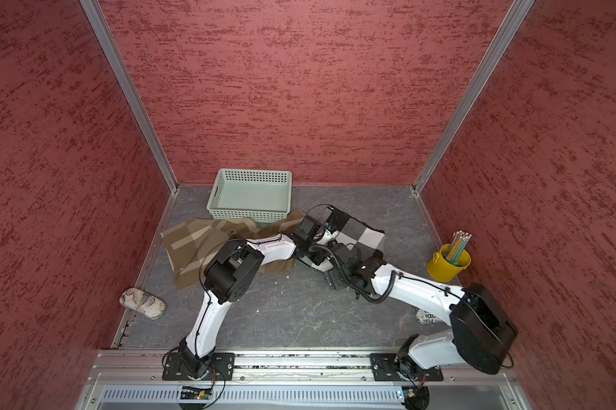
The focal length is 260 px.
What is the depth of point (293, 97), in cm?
92.0
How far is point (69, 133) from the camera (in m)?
0.67
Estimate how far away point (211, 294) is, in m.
0.58
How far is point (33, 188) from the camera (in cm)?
56.8
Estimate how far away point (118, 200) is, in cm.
85.8
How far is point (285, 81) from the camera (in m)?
0.88
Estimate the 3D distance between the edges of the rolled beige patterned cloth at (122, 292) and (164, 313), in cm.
16.9
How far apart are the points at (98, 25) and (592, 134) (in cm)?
128.7
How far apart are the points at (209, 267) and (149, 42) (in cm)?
73.0
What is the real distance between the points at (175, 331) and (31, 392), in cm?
33.0
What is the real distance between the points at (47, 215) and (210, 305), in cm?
44.1
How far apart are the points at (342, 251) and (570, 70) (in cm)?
69.0
